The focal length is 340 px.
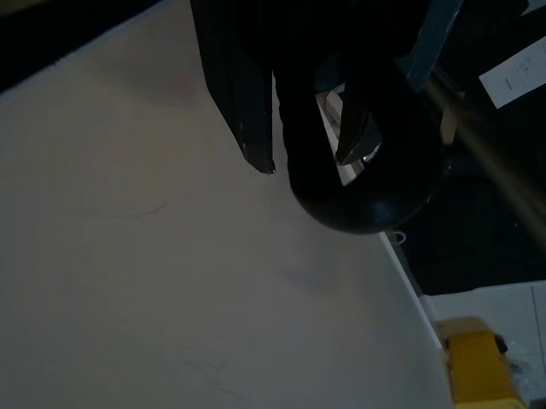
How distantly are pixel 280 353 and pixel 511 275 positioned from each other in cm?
94.0

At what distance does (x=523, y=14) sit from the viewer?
0.59m

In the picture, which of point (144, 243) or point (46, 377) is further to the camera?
point (144, 243)

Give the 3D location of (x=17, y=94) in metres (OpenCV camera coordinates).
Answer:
(-0.153, -0.069, 0.200)

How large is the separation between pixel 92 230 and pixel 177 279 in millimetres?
76

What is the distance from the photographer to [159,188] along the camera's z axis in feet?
0.91

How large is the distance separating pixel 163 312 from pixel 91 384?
64 mm

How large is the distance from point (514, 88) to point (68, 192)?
79.3 cm

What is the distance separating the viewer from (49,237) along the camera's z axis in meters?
0.19

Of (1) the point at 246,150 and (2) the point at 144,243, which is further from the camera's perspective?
(2) the point at 144,243

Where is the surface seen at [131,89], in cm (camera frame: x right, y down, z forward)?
(-11.9, -10.0, 28.1)

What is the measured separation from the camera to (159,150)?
289 mm

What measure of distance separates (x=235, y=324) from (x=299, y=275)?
0.15 metres

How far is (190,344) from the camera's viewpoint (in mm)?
257

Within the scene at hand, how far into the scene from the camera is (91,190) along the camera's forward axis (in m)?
0.22

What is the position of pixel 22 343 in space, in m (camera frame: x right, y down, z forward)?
(-0.126, 0.067, 0.168)

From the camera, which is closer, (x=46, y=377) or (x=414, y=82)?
(x=414, y=82)

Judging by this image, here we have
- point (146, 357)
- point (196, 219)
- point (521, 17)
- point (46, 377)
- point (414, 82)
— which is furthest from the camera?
point (521, 17)

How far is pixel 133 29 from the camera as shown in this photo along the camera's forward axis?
11.82 inches

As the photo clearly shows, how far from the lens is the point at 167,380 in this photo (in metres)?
0.23

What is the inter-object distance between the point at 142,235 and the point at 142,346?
0.08 metres

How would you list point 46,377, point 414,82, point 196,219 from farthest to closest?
point 196,219
point 46,377
point 414,82

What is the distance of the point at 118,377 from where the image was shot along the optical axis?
20.4 centimetres
